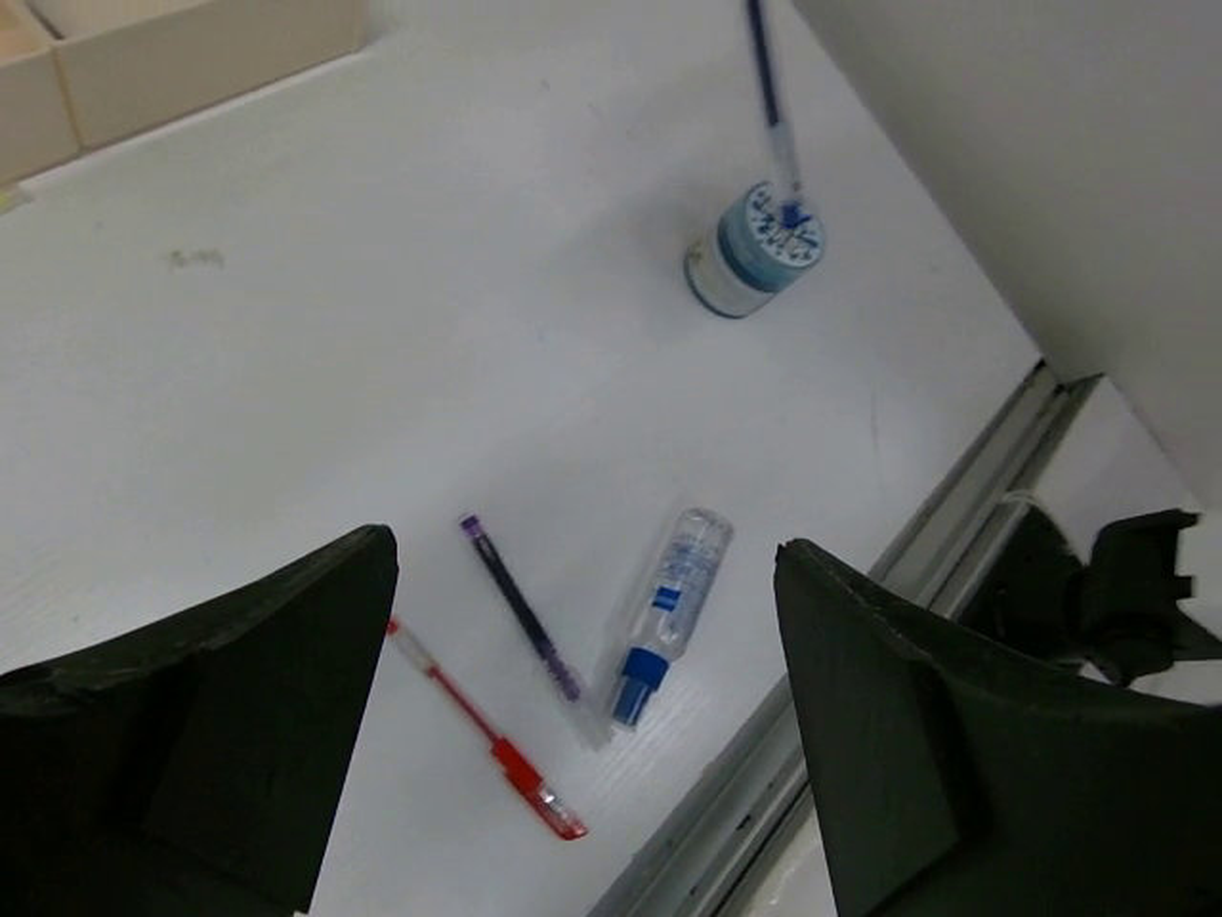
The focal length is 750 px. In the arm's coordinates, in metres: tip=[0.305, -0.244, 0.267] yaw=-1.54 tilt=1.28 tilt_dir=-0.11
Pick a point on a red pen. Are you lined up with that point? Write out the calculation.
Red pen: pixel (524, 774)
Where the gripper would land if lowered vertically: (373, 663)
Offset right in the image ≈ 0.079 m
Offset up in the image ≈ -0.050 m
Image right, in the arm's axes = (cos(yaw), sin(yaw)) = (cos(-1.54), sin(-1.54)) = (0.031, -1.000)
Image up, in the arm's axes = (-sin(yaw), cos(yaw)) = (1.000, 0.031)
Move = offset right · image right + offset up · image up = 0.079 · (0.031, -1.000) + (-0.050) · (1.000, 0.031) = (-0.048, -0.081) m
Goal = tip + move = (0.305, -0.244) + (-0.048, -0.081) = (0.257, -0.325) m
Distance to move = √((-0.048)² + (-0.081)²) = 0.094 m
Lined up (within 0.02 m)? 0.094 ≥ 0.02, so no
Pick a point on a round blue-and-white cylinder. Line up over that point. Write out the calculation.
Round blue-and-white cylinder: pixel (749, 256)
Where the gripper would land if lowered vertically: (373, 663)
Offset right in the image ≈ 0.186 m
Offset up in the image ≈ 0.249 m
Image right, in the arm's axes = (cos(yaw), sin(yaw)) = (cos(-1.54), sin(-1.54)) = (0.031, -1.000)
Image up, in the arm's axes = (-sin(yaw), cos(yaw)) = (1.000, 0.031)
Move = offset right · image right + offset up · image up = 0.186 · (0.031, -1.000) + 0.249 · (1.000, 0.031) = (0.255, -0.178) m
Goal = tip + move = (0.305, -0.244) + (0.255, -0.178) = (0.560, -0.422) m
Distance to move = √(0.255² + (-0.178)²) = 0.311 m
Lined up before moving (within 0.02 m)? 0.311 ≥ 0.02, so no
